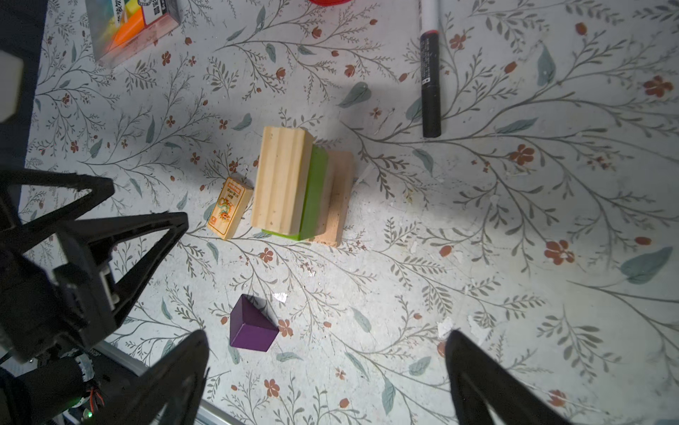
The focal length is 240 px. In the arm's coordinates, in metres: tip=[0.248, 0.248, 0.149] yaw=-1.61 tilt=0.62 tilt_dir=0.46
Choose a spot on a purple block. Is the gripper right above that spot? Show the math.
Purple block: pixel (253, 331)
Where the gripper would land: (371, 273)
Offset right in the image: about -0.117 m
Offset up in the image: about -0.057 m
Image right, in the arm's axes = (cos(yaw), sin(yaw)) = (cos(-1.61), sin(-1.61)) = (-0.039, -0.999)
Image up, in the arm's axes = (-sin(yaw), cos(yaw)) = (0.999, -0.039)
Move = offset right * image right + offset up * image up = -0.117 * (-0.039, -0.999) + (-0.057) * (0.999, -0.039) = (-0.052, 0.119) m
Goal = tip + move = (0.248, 0.248) + (-0.052, 0.119) = (0.196, 0.367) m
Distance to move = sqrt((-0.052)^2 + 0.119^2) = 0.130 m
Lined up (within 0.02 m)? 0.130 >= 0.02, so no
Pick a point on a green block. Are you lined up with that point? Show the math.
Green block: pixel (319, 154)
Where the gripper would land: (371, 273)
Offset right in the image: about -0.022 m
Offset up in the image: about 0.087 m
Image right, in the arm's axes = (cos(yaw), sin(yaw)) = (cos(-1.61), sin(-1.61)) = (-0.039, -0.999)
Image up, in the arm's axes = (-sin(yaw), cos(yaw)) = (0.999, -0.039)
Move = offset right * image right + offset up * image up = -0.022 * (-0.039, -0.999) + 0.087 * (0.999, -0.039) = (0.088, 0.019) m
Goal = tip + move = (0.248, 0.248) + (0.088, 0.019) = (0.336, 0.267) m
Distance to move = sqrt(0.088^2 + 0.019^2) = 0.090 m
Lined up (within 0.02 m)? 0.090 >= 0.02, so no
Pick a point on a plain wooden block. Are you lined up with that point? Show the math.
Plain wooden block: pixel (340, 158)
Where the gripper would land: (371, 273)
Offset right in the image: about -0.021 m
Offset up in the image: about 0.097 m
Image right, in the arm's axes = (cos(yaw), sin(yaw)) = (cos(-1.61), sin(-1.61)) = (-0.039, -0.999)
Image up, in the arm's axes = (-sin(yaw), cos(yaw)) = (0.999, -0.039)
Move = offset right * image right + offset up * image up = -0.021 * (-0.039, -0.999) + 0.097 * (0.999, -0.039) = (0.098, 0.017) m
Goal = tip + move = (0.248, 0.248) + (0.098, 0.017) = (0.346, 0.265) m
Distance to move = sqrt(0.098^2 + 0.017^2) = 0.099 m
Lined up (within 0.02 m)? 0.099 >= 0.02, so no
